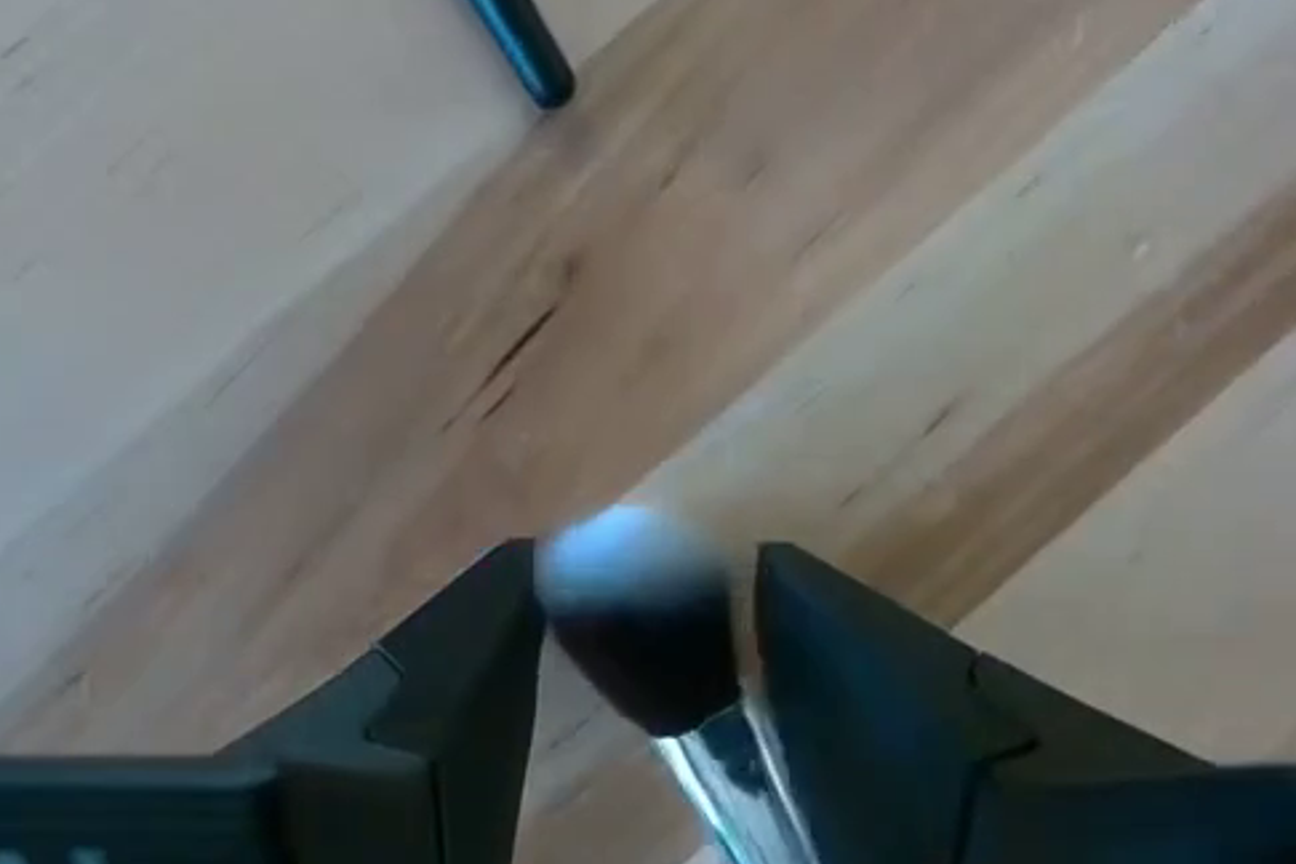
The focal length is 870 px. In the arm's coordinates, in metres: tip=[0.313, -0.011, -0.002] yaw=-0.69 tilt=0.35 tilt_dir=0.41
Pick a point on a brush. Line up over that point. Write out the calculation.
Brush: at (638, 614)
Where the gripper would land: (661, 587)
Error right in the picture ≈ -0.004 m
Error up in the picture ≈ -0.002 m
Picture right, in the arm's axes = (cos(yaw), sin(yaw)) = (cos(-0.69), sin(-0.69)) = (0.771, -0.637)
Picture up, in the arm's axes = (-sin(yaw), cos(yaw)) = (0.637, 0.771)
Move = error right · picture right + error up · picture up = -0.004 · (0.771, -0.637) + (-0.002) · (0.637, 0.771) = (-0.004, 0.001) m
Goal = tip + move = (0.313, -0.011) + (-0.004, 0.001) = (0.309, -0.010) m
Distance to move = √((-0.004)² + 0.001²) = 0.004 m
Lined up to begin with (within 0.02 m)? 0.004 < 0.02, so yes
